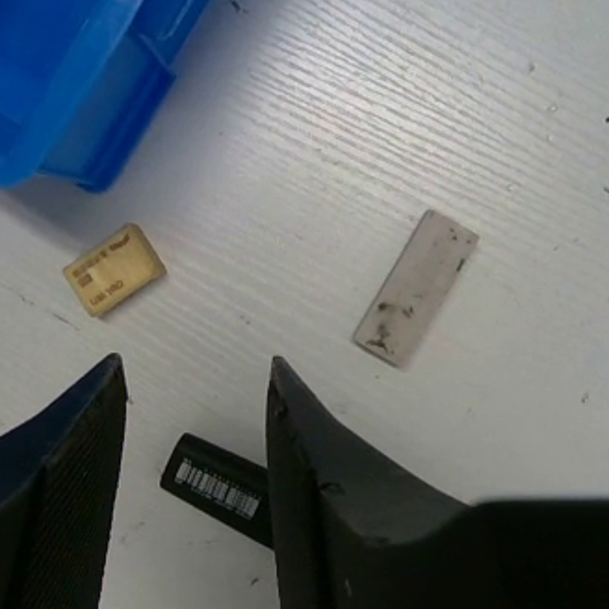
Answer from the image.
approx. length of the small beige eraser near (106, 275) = 1.3 in
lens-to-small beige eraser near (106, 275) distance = 10.8 in
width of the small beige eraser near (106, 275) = 0.9 in
